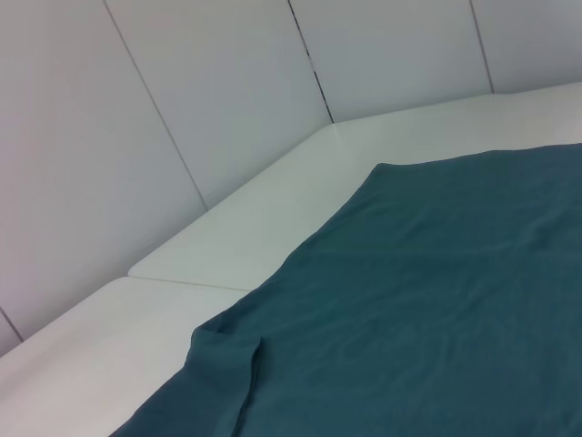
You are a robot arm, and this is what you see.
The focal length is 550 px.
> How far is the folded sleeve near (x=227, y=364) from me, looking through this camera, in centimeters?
52.1cm
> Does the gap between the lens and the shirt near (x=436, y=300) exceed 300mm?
yes
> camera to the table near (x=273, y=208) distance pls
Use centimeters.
90.7cm
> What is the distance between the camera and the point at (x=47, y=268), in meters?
0.881m
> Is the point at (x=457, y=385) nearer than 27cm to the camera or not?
no
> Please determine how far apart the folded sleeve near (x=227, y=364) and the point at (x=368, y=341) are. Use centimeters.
13.7cm
